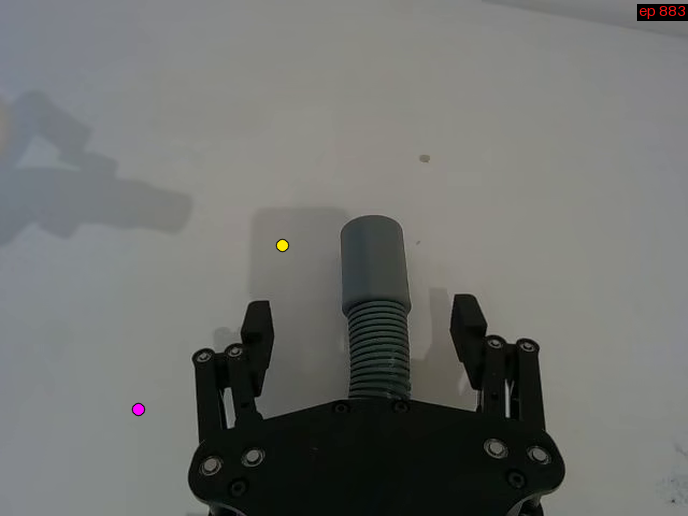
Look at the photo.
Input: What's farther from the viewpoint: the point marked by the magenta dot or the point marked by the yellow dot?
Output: the point marked by the yellow dot
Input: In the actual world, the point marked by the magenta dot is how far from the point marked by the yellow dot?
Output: 9.5 cm
